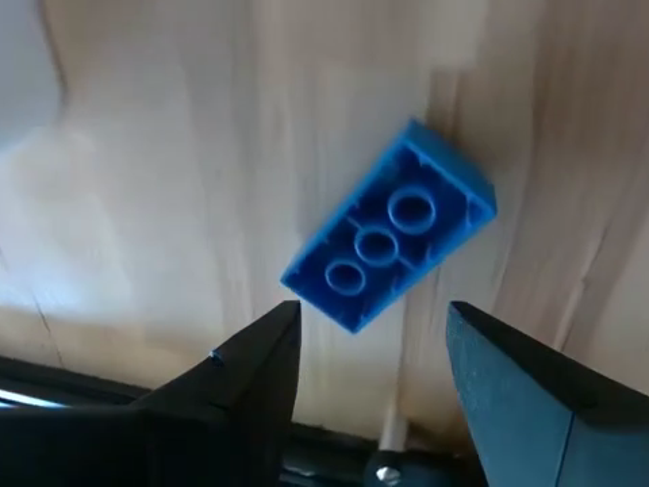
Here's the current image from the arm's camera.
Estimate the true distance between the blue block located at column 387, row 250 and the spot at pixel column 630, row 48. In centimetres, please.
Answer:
8.1 cm
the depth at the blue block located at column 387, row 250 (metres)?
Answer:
0.131 m
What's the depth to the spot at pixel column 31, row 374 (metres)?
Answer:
0.249 m
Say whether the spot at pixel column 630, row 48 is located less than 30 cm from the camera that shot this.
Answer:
yep
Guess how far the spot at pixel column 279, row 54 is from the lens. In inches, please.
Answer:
5.1 in
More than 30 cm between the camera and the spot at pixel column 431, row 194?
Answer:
nope
